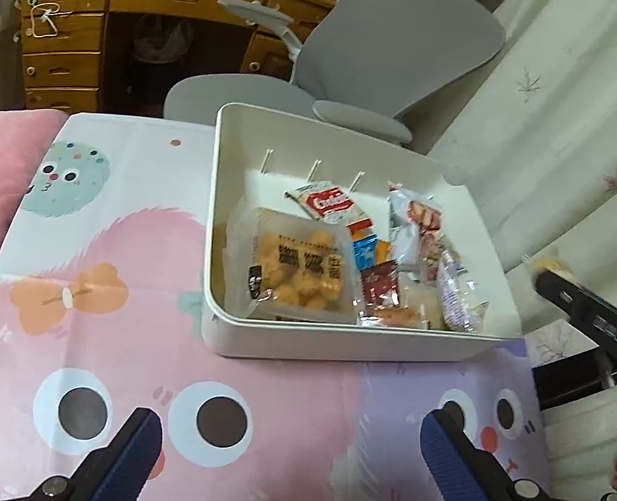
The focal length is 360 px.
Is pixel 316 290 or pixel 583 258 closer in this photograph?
pixel 316 290

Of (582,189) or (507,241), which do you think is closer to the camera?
(582,189)

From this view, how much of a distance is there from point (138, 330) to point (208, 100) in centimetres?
72.9

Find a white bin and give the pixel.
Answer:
(225, 214)

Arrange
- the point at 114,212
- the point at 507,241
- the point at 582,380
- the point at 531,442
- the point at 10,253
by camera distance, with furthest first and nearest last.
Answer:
1. the point at 507,241
2. the point at 582,380
3. the point at 531,442
4. the point at 114,212
5. the point at 10,253

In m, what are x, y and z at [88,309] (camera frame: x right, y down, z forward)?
(-0.187, 0.043, 0.260)

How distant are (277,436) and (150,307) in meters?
0.155

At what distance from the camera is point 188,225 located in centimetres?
34.9

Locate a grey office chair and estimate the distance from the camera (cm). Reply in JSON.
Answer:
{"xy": [377, 52], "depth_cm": 77.3}

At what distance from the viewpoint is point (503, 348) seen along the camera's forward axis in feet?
1.425

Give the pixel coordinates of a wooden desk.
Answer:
(115, 28)

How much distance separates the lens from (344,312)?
28.1 centimetres

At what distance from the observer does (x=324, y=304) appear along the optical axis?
27.7 cm

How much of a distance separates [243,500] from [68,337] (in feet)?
0.640

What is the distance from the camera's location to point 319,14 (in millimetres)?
971

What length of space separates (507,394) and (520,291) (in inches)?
7.05

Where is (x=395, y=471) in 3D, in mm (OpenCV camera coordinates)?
(85, 200, 279)

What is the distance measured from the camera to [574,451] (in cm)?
33.1

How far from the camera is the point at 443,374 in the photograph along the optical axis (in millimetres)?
366

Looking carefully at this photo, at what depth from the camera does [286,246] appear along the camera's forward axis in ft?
0.908
